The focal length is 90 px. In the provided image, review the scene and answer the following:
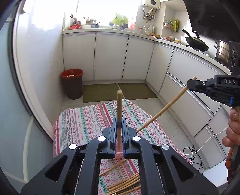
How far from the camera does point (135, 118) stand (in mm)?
532

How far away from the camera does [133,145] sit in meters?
0.075

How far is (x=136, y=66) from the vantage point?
1.208m

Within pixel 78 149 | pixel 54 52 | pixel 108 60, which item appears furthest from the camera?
pixel 108 60

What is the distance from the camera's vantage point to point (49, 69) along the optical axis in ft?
1.717

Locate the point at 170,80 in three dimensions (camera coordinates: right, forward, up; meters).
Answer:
(0.555, 0.897, 0.196)

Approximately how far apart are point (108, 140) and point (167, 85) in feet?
3.437

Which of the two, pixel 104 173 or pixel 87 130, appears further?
pixel 87 130

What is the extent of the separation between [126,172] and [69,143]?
0.280 meters

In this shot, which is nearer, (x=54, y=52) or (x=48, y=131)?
(x=48, y=131)

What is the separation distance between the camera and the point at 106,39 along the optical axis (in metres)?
0.877

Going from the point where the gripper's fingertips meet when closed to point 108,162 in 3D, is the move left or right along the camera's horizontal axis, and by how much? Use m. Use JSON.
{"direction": "left", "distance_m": 0.049}

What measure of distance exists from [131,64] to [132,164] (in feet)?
3.680

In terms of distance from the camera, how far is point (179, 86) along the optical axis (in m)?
0.782

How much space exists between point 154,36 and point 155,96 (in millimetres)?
837

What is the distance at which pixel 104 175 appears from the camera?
26.1cm

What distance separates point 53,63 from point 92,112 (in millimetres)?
558

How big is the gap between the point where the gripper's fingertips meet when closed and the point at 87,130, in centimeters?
36.1

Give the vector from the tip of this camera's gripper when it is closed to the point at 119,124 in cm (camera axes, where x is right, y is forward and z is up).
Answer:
(0.0, -1.4, 0.0)

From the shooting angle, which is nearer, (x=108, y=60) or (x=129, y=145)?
(x=129, y=145)

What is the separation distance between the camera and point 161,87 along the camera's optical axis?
1.063 m

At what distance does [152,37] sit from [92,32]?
74.6 centimetres

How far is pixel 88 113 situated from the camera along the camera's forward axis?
507 millimetres

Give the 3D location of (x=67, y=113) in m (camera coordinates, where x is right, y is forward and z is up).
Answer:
(-0.309, 0.481, -0.092)

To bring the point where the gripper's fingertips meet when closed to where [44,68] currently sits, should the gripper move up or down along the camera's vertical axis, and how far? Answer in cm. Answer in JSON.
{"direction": "up", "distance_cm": 23.2}

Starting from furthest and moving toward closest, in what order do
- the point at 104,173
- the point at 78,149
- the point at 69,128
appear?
the point at 69,128
the point at 104,173
the point at 78,149

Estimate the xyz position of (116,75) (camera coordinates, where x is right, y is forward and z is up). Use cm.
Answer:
(-4.8, 121.8, 30.1)
